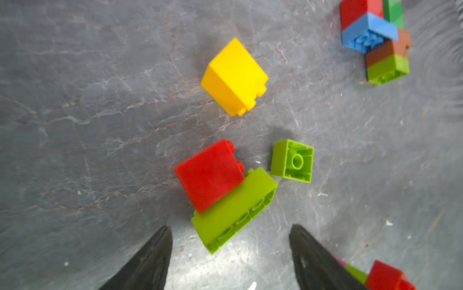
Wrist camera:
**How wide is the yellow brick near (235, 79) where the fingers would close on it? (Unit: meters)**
0.042 metres

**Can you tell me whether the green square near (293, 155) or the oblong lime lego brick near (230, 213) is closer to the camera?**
the oblong lime lego brick

